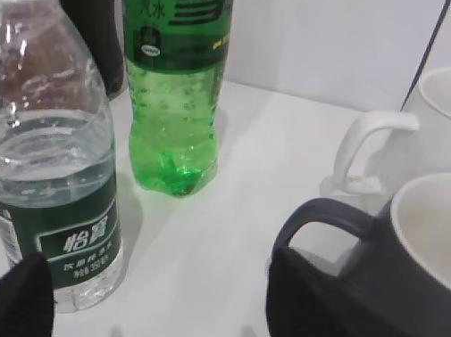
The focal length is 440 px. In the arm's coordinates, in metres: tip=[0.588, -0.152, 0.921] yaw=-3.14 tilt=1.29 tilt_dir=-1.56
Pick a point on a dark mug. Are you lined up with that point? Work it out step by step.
Dark mug: at (406, 254)
Where the gripper would land if lowered vertically: below the picture
Offset right in the picture ≈ 0.082 m
Offset up in the picture ≈ 0.022 m
Picture right, in the arm's axes = (cos(yaw), sin(yaw)) = (cos(-3.14), sin(-3.14)) = (-1.000, -0.002)
Picture up, in the arm's axes = (-sin(yaw), cos(yaw)) = (0.002, -1.000)
Move = offset right × picture right + offset up × picture up = 0.082 × (-1.000, -0.002) + 0.022 × (0.002, -1.000) = (-0.082, -0.022) m
Goal = tip + move = (0.588, -0.152) + (-0.082, -0.022) = (0.506, -0.174) m
Distance to move = √((-0.082)² + (-0.022)²) = 0.085 m
Lined up (within 0.02 m)? 0.085 ≥ 0.02, so no
